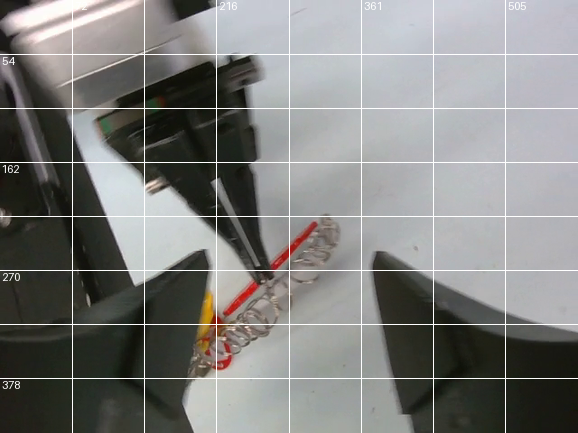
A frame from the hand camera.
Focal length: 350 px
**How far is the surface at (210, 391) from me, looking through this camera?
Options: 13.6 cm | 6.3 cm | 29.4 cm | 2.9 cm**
29.4 cm

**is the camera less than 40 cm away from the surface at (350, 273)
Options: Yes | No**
Yes

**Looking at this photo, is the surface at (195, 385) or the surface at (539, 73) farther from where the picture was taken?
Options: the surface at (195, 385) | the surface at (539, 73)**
the surface at (539, 73)

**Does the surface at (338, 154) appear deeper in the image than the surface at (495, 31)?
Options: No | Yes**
No

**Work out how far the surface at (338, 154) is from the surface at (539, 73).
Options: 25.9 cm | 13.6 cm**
25.9 cm

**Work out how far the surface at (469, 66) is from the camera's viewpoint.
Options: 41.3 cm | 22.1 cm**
41.3 cm

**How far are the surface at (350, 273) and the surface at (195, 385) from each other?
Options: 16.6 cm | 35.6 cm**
16.6 cm

